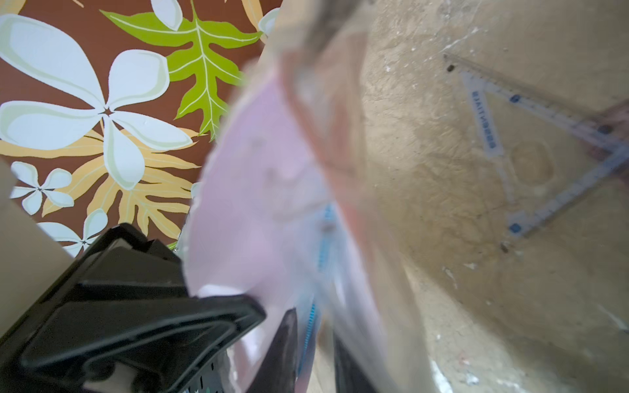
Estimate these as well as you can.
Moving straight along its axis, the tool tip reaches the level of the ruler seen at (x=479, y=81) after 9.5 centimeters.
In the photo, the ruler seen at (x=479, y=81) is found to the right of the gripper.
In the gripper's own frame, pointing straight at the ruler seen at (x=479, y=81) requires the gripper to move up.
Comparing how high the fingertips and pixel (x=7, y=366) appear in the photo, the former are higher.
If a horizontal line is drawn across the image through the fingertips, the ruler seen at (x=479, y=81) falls above it.
